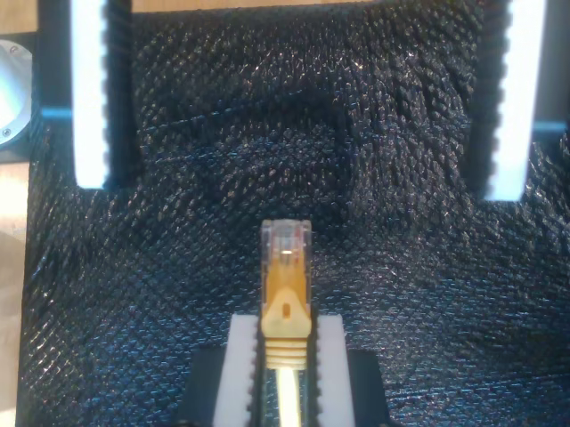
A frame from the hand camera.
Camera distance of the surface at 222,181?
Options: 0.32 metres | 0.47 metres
0.47 metres

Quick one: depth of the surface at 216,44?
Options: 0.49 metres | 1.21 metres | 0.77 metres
0.49 metres

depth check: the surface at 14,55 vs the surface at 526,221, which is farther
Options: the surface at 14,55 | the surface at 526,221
the surface at 14,55

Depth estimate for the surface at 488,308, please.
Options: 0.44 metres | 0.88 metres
0.44 metres

